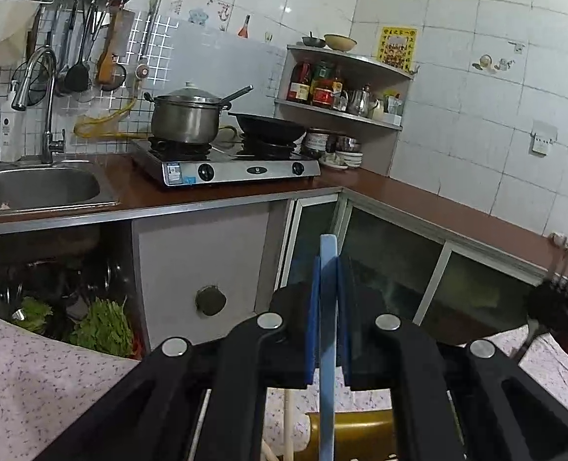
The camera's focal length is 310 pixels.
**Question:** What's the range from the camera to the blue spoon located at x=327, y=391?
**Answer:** ~0.3 feet

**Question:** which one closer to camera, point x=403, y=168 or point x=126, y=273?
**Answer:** point x=126, y=273

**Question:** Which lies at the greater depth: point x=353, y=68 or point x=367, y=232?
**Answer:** point x=353, y=68

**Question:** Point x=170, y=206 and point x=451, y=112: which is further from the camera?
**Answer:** point x=451, y=112

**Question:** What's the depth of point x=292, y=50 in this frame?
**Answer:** ~4.9 feet

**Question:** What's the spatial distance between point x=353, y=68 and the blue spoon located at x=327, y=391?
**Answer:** ~5.9 feet

